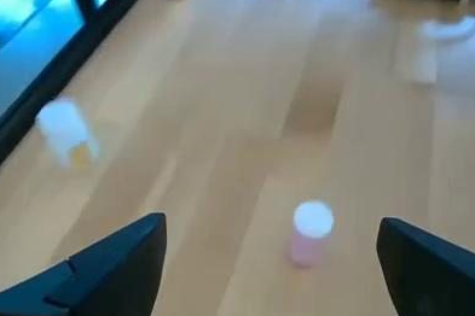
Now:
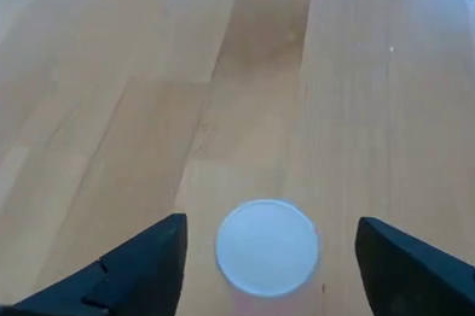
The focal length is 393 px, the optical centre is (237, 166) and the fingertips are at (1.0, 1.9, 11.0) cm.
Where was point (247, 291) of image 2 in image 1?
[306, 236]
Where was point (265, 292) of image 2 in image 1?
[313, 237]
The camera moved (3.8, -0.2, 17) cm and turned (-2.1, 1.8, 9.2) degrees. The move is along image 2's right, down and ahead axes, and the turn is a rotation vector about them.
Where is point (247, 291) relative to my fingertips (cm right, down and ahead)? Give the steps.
Same point in image 1: (306, 236)
Lens distortion: small
Without the rotation = (306, 236) rotated by (2.1, -1.8, -9.2) degrees = (302, 210)
Shift in y = 210 - 291 = -81 px
Pixels from centre = 210 - 166 = 44 px
Depth = (focal length × move down - pixels from centre × move ahead) / shift = (393 × (-0.2) - 44 × 17) / (-81) = (-78.6 - 748) / (-81) = -826.6 / (-81) = 10.2 cm
Right of the camera = (x - centre x) × depth / focal length = (247 - 237) × 10.2 / 393 = 0.3 cm
Down from the camera = (y - centre y) × depth / focal length = (291 - 166) × 10.2 / 393 = 3.2 cm
Offset = (right, down, depth) - fingertips = (0.3, 3.2, 10.2) - (1.0, 1.9, 11.0) = (-0.7, 1.3, -0.8) cm
If I closed now, would that point be between the fingertips? maybe
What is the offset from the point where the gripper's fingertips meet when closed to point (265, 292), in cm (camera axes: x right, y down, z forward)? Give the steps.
Same point in image 1: (313, 237)
Lens distortion: small
Without the rotation = (313, 237) rotated by (2.1, -1.8, -9.2) degrees = (309, 210)
Shift in y = 210 - 292 = -82 px
Pixels from centre = 210 - 166 = 44 px
Depth = (focal length × move down - pixels from centre × move ahead) / shift = (393 × (-0.2) - 44 × 17) / (-82) = (-78.6 - 748) / (-82) = -826.6 / (-82) = 10.1 cm
Right of the camera = (x - centre x) × depth / focal length = (265 - 237) × 10.1 / 393 = 0.7 cm
Down from the camera = (y - centre y) × depth / focal length = (292 - 166) × 10.1 / 393 = 3.2 cm
Offset = (right, down, depth) - fingertips = (0.7, 3.2, 10.1) - (1.0, 1.9, 11.0) = (-0.3, 1.3, -0.9) cm
If I closed now, would that point be between the fingertips? yes
